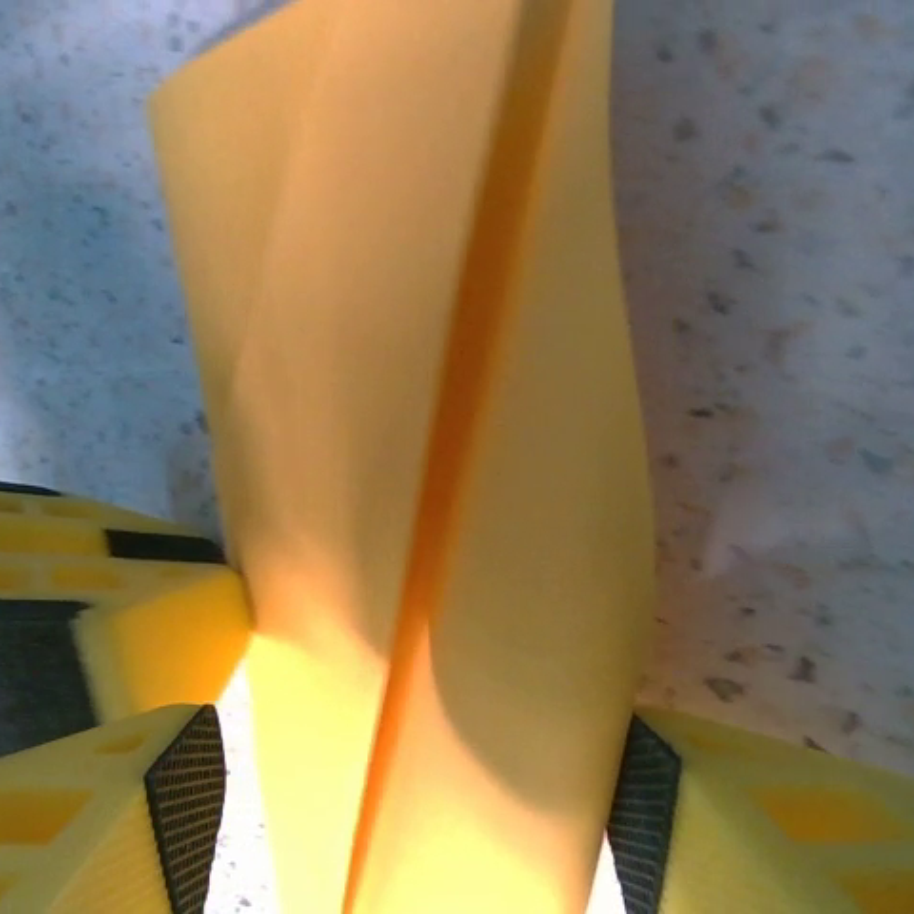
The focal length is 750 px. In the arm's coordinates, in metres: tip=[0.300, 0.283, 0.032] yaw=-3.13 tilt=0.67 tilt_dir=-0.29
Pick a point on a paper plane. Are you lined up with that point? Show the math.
Paper plane: pixel (398, 381)
Spot straight below the gripper: (464, 697)
Offset right in the image ≈ -0.011 m
Offset up in the image ≈ 0.042 m
Image right, in the arm's axes = (cos(yaw), sin(yaw)) = (cos(-3.13), sin(-3.13)) = (-1.000, -0.012)
Image up, in the arm's axes = (-sin(yaw), cos(yaw)) = (0.012, -1.000)
Move = offset right · image right + offset up · image up = -0.011 · (-1.000, -0.012) + 0.042 · (0.012, -1.000) = (0.012, -0.042) m
New position = tip + move = (0.300, 0.283) + (0.012, -0.042) = (0.312, 0.241) m
Distance to move = √(0.012² + (-0.042)²) = 0.044 m
Lined up (within 0.02 m)? 0.044 ≥ 0.02, so no
